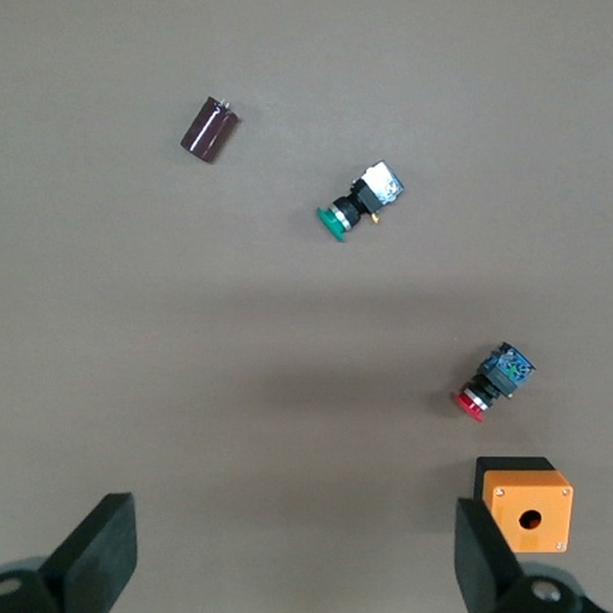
The orange box at column 527, row 503, relative to the gripper: left side or right side?
A. right
B. left
=> A
Measured only along the gripper's pointing direction, how far away from the fingertips is the orange box at column 527, row 503?
A. 194 mm
B. 335 mm
=> B
